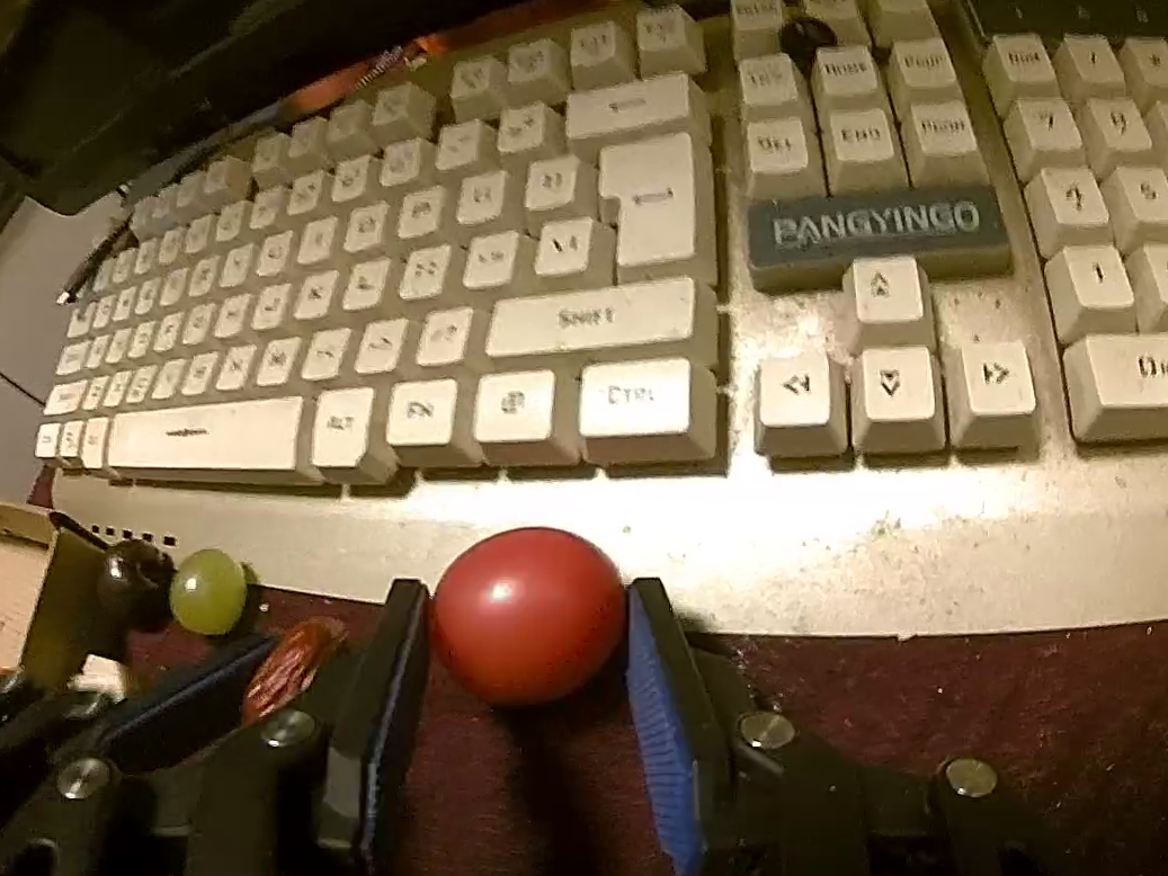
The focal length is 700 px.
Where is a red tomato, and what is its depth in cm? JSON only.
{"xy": [527, 615], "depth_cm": 10.5}
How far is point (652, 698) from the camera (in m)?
0.091
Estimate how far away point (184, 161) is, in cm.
28.2
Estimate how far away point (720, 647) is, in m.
0.121
